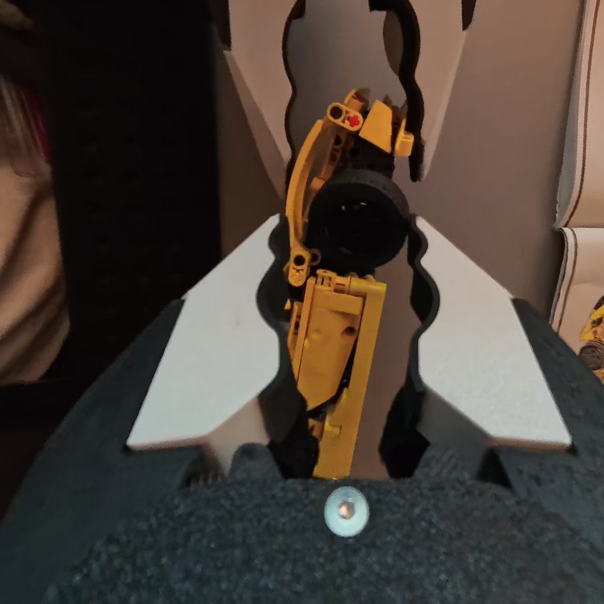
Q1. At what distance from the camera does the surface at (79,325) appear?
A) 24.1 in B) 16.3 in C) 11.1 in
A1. C)

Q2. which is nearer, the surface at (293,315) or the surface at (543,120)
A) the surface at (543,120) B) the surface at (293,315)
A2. B)

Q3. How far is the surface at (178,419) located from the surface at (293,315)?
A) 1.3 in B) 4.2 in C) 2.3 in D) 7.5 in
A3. B)

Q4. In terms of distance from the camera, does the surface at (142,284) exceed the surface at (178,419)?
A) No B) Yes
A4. B)

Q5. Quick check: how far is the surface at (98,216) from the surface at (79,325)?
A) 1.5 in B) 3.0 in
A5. B)

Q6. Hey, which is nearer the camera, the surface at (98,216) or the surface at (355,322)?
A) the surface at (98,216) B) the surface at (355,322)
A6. B)

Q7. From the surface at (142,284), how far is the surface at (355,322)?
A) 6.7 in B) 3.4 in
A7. A)

